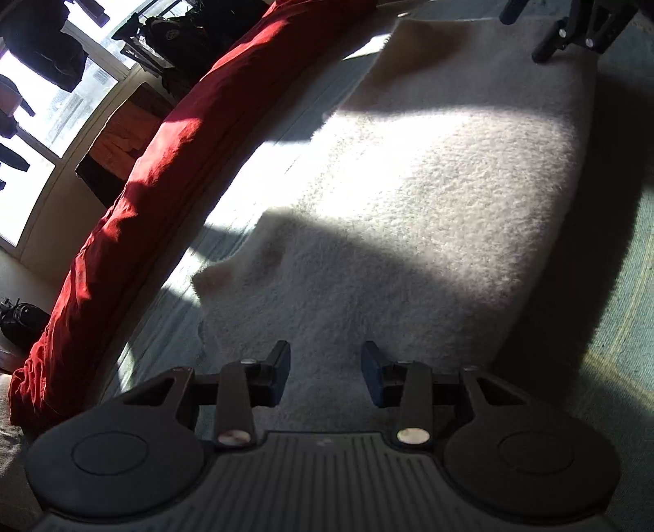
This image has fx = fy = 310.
Range to point (550, 267)? Answer in a sentence.
Answer:
The camera sees point (550, 267) at a depth of 5.6 in.
Need depth of point (462, 208) from the camera. Answer in a sentence.
Answer:
The camera is separated from point (462, 208) by 6.3 in.
How far off is point (186, 343) from whoever took this picture? Answer in a sentence.
Answer:
The depth at point (186, 343) is 14.2 in.
Does point (581, 253) lie farther from the camera than point (115, 213)?
Answer:
nope
